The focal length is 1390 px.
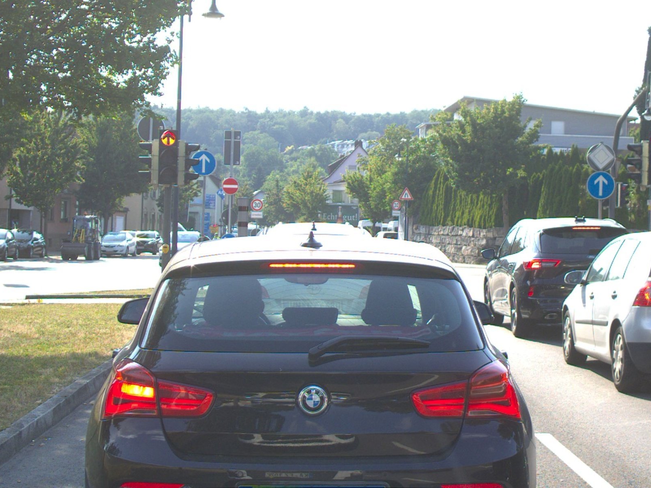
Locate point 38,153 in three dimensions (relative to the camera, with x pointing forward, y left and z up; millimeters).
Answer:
(76049, 15680, 4918)

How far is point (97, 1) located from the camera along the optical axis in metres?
16.9

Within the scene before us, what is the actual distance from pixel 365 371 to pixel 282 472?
46cm

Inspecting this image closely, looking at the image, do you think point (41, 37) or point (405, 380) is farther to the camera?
point (41, 37)

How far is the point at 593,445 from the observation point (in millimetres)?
9650

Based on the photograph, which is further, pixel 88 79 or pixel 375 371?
pixel 88 79

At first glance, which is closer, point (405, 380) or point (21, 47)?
point (405, 380)

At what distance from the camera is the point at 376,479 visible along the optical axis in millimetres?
4837

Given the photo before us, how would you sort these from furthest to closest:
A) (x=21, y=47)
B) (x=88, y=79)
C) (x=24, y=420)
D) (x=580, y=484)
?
(x=88, y=79), (x=21, y=47), (x=24, y=420), (x=580, y=484)

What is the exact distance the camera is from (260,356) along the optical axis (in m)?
4.96

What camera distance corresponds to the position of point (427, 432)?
15.9 ft

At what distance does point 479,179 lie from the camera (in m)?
61.9

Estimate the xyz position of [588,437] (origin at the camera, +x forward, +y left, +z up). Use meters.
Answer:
(10.01, -1.89, -1.38)

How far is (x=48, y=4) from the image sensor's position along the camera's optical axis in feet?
50.3

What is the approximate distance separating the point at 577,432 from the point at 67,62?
10.6 metres

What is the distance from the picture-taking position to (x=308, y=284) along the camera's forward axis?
17.3 feet

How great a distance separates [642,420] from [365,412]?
21.3 ft

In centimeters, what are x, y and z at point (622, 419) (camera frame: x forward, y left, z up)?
(1103, -234, -138)

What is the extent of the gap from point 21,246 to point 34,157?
1072 centimetres

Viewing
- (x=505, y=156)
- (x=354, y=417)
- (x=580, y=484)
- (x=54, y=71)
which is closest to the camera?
(x=354, y=417)

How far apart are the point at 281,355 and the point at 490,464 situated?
82cm

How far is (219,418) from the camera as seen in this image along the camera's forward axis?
490cm

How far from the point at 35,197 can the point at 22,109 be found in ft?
207
